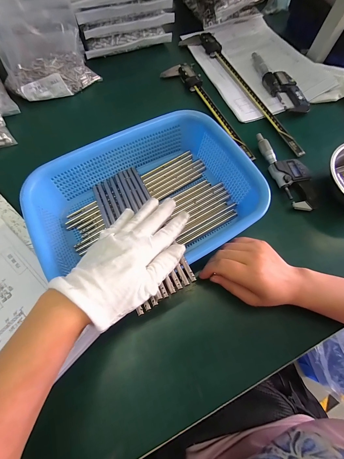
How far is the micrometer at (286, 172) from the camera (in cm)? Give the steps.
Opposite edges: (259, 133), (313, 209)
Physical size ≈ 15.4 cm
Apparent size = √((313 − 259)² + (209 − 133)²) = 93 px
Focal length ≈ 220 px
Depth = focal length × physical size ÷ apparent size = 220 × 15.4 ÷ 93 = 36.4 cm
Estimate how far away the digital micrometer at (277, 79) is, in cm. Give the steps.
Opposite edges: (251, 55), (308, 112)
Physical size ≈ 16.2 cm
Apparent size = √((308 − 251)² + (112 − 55)²) = 81 px
Depth = focal length × physical size ÷ apparent size = 220 × 16.2 ÷ 81 = 44.0 cm
